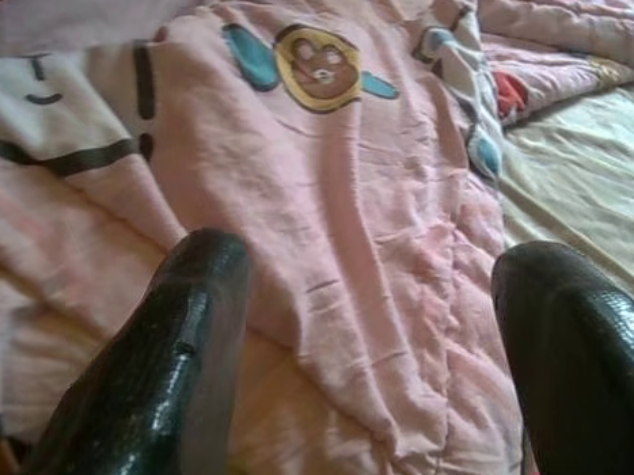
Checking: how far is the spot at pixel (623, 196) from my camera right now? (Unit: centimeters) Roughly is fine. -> approximately 47 cm
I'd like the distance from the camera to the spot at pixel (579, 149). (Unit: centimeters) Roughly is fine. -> approximately 51 cm
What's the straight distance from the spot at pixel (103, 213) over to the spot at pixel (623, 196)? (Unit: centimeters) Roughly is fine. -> approximately 42 cm
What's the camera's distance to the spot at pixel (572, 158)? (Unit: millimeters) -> approximately 493 mm
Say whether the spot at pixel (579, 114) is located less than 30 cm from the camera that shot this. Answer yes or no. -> no
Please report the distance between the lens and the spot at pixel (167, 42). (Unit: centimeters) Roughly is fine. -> approximately 31 cm
